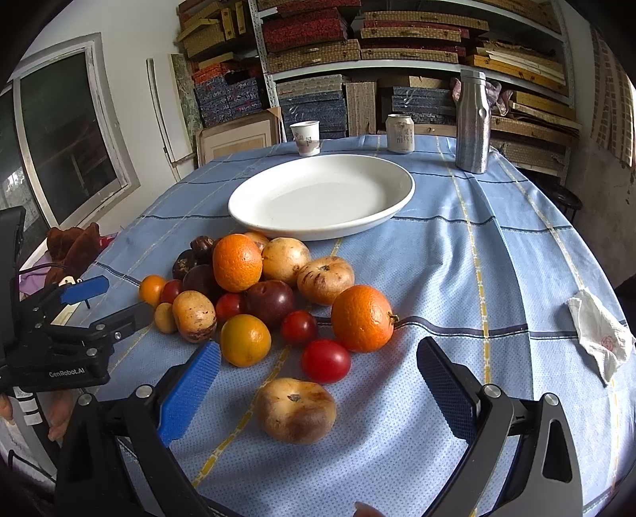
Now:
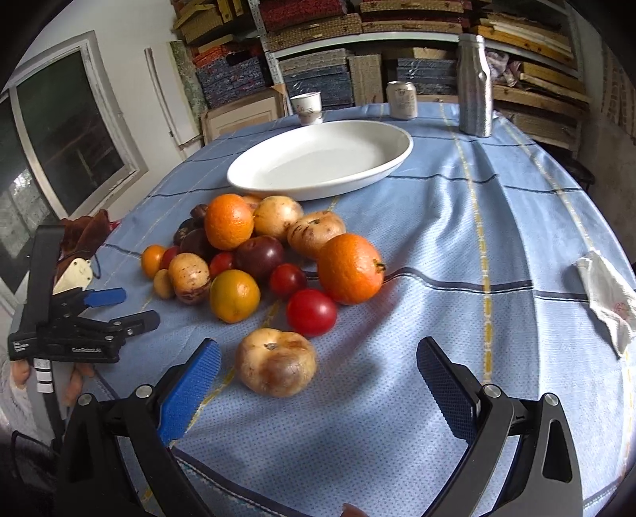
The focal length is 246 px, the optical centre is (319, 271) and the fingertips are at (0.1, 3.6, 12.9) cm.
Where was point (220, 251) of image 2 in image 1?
[227, 292]
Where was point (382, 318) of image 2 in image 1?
[394, 366]
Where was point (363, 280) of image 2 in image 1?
[378, 332]
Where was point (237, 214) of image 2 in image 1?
[248, 257]
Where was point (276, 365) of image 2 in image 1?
[303, 418]
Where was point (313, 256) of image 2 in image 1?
[323, 302]
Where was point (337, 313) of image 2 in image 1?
[350, 362]
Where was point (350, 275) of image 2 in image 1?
[367, 328]
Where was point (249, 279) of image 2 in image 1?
[261, 325]
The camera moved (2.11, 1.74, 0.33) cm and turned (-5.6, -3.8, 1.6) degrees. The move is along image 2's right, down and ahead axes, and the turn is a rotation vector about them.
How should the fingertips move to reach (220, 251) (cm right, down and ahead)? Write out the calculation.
Same point in image 1: (227, 292)
Lens distortion: small
With the camera's turn undone = (227, 292) rotated by (5.6, 3.8, -1.6) degrees = (246, 270)
Parallax in x = 246 - 220 = 26 px
Pixels from centre = 246 - 319 = -73 px
Depth = (focal length * move right - pixels from centre * move ahead) / parallax = (246 * 2.11 - (-73) * 0.33) / 26 = (519.06 - (-24.09)) / 26 = 543.15 / 26 = 20.9 cm
Right of the camera ~ -9.0 cm
Down from the camera ~ -1.8 cm
Offset = (right, down, depth) - fingertips = (-9.0, -1.8, 20.9) - (0.1, 3.6, 12.9) = (-9.1, -5.4, 8.0) cm
Between the fingers? no
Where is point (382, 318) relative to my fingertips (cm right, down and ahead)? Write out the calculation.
Same point in image 1: (394, 366)
Lens distortion: too large to triangulate
Depth ~ 14.7 cm
Right of the camera ~ 3.9 cm
Down from the camera ~ 2.9 cm
Offset = (right, down, depth) - fingertips = (3.9, 2.9, 14.7) - (0.1, 3.6, 12.9) = (3.8, -0.7, 1.8) cm
Between the fingers? no
